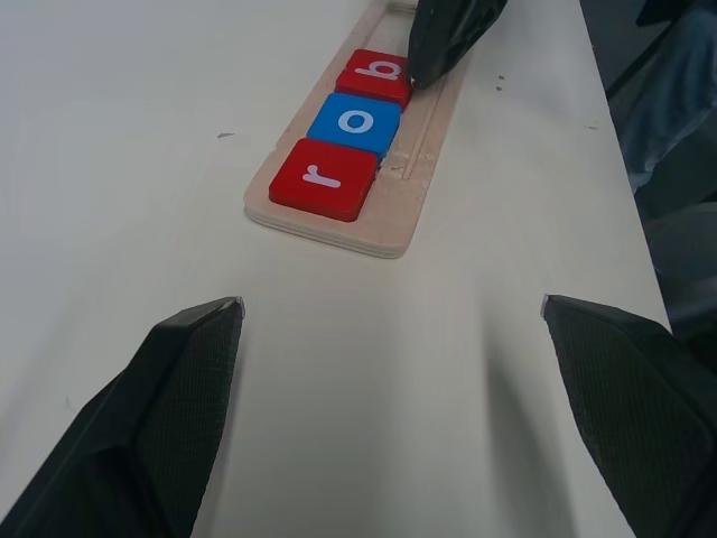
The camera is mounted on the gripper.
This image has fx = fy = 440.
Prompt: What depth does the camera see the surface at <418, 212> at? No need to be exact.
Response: 16 cm

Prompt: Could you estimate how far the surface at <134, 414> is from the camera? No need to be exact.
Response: 6 cm

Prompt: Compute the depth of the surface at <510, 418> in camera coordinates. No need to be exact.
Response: 12 cm

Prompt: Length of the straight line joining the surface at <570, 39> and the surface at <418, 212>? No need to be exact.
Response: 17 cm

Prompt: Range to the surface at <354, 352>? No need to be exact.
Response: 13 cm

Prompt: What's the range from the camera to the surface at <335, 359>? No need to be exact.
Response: 13 cm

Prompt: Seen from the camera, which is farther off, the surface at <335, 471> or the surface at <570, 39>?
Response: the surface at <570, 39>

